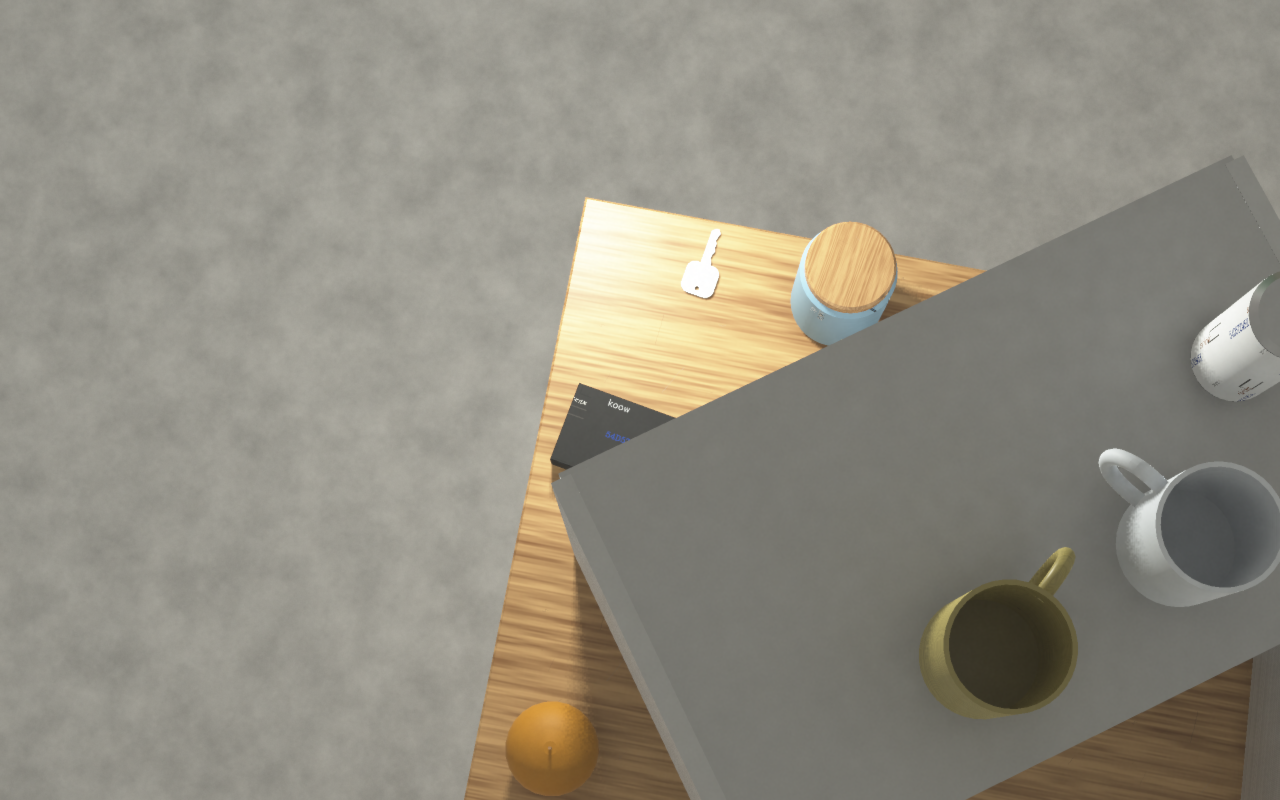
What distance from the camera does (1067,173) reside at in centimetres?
259.6

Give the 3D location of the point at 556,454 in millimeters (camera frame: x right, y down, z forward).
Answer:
(-68, 44, 1658)

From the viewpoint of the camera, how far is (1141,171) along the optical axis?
2.596 meters

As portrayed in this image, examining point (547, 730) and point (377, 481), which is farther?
point (377, 481)

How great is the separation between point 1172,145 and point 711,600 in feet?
5.115

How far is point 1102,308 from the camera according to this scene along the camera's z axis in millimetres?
1282

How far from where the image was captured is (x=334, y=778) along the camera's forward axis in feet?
8.080

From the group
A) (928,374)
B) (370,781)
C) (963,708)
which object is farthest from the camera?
(370,781)

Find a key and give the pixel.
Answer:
[702,271]

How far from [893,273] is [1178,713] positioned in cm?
42.9

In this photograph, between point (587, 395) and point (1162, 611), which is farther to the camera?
point (587, 395)

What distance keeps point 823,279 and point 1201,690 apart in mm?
458

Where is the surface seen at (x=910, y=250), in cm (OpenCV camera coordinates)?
(34.1, -18.9, 257.9)

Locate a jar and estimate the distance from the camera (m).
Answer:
(843, 282), 1.579 m

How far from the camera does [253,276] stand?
8.448 feet

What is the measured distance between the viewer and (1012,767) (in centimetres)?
123.2

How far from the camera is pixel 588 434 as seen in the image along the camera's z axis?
1.661 meters

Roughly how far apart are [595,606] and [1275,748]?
1.773ft

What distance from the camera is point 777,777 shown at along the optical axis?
1.231m
